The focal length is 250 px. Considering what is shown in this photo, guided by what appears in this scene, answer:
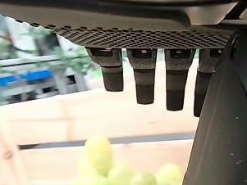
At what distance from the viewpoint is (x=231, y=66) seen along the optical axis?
6.1cm

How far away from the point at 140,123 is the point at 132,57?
183 mm

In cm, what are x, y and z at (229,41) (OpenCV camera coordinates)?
(2.9, -1.4, 6.6)

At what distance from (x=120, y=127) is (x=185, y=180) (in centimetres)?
24.3

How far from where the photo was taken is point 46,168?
0.40 metres

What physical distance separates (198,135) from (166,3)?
4.0 centimetres

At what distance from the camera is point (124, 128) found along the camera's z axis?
0.32 m

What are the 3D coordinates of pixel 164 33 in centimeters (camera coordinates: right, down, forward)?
(1.3, -1.8, 7.8)

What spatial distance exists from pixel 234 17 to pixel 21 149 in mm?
420

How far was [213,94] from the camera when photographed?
0.225 ft

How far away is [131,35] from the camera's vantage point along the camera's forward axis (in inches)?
3.31

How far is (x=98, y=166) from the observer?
0.21 meters

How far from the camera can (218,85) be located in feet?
0.22

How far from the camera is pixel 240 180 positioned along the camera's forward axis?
0.06 meters

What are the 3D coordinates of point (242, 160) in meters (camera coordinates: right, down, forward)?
(0.029, 0.016, 0.056)

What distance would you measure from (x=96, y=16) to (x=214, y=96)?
37 millimetres

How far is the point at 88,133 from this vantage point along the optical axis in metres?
0.35
